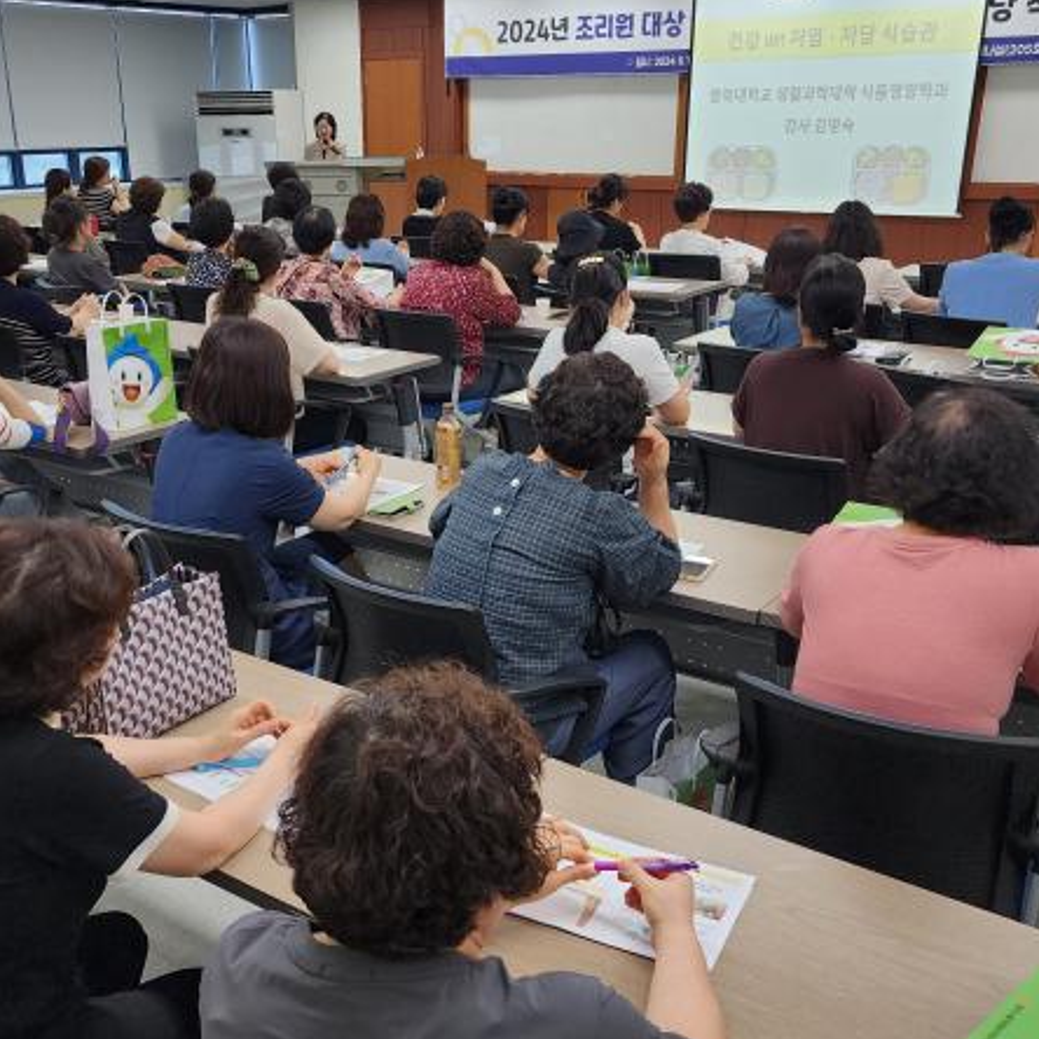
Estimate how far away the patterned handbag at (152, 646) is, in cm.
206.2
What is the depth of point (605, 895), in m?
1.613
